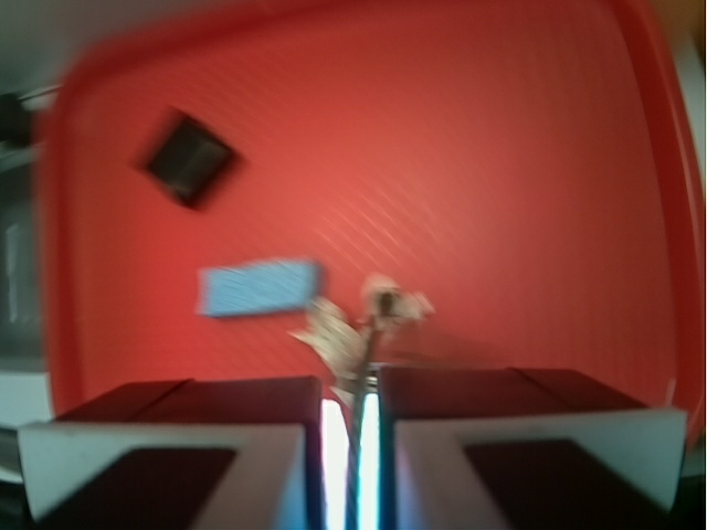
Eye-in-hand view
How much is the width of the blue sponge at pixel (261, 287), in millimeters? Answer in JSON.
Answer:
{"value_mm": 30}
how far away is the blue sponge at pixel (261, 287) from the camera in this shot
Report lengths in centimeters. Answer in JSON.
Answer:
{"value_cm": 21.1}
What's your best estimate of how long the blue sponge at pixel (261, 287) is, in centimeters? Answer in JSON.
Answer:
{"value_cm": 7.2}
